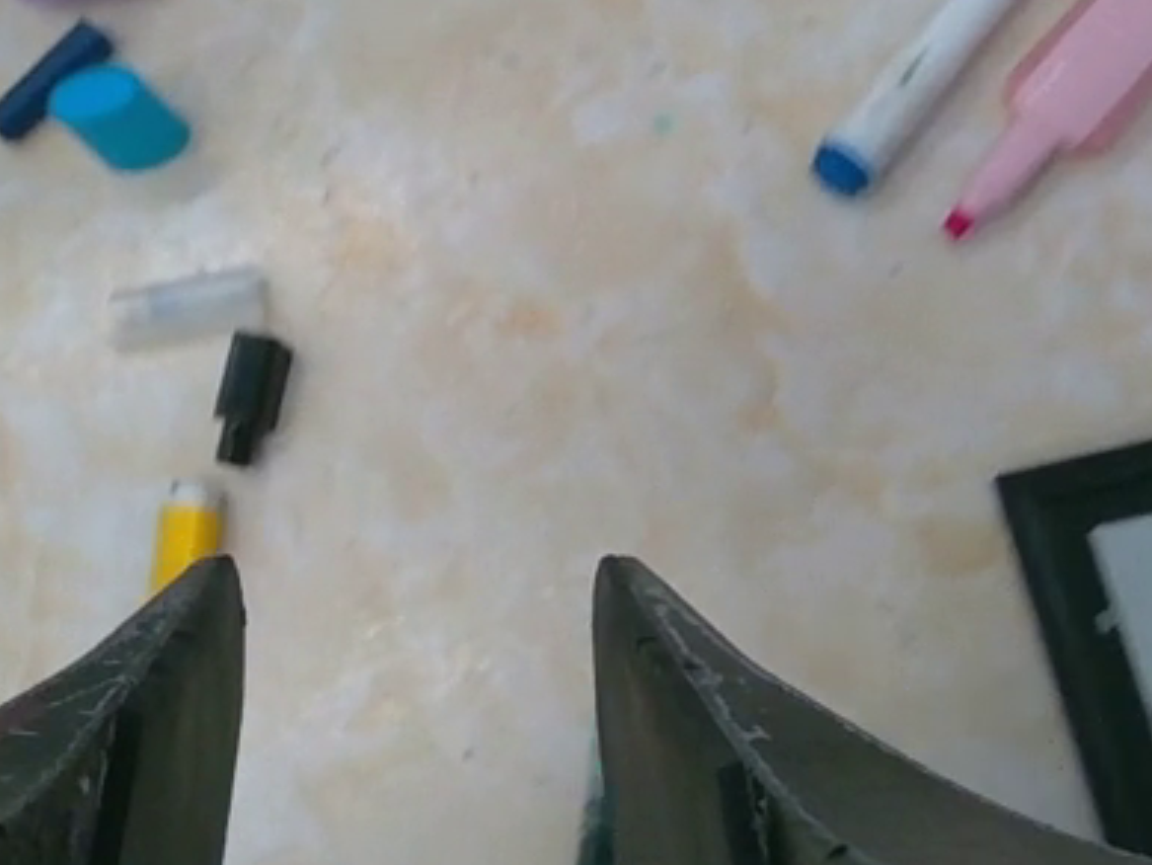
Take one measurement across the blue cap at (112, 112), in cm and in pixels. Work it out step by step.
Real span ≈ 3.2 cm
Endpoints: (74, 74), (162, 162)
Span in pixels = sqrt((162 - 74)^2 + (162 - 74)^2) = 124 px
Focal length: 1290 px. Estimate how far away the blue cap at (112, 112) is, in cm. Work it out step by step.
Depth = focal length * real span / span in pixels = 1290 * 3.2 / 124 = 33.3 cm
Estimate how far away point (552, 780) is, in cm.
29.0
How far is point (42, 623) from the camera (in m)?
0.33
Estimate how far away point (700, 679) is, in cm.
10.5
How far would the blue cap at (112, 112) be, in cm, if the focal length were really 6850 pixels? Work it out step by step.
Depth = focal length * real span / span in pixels = 6850 * 3.2 / 124 = 176.8 cm
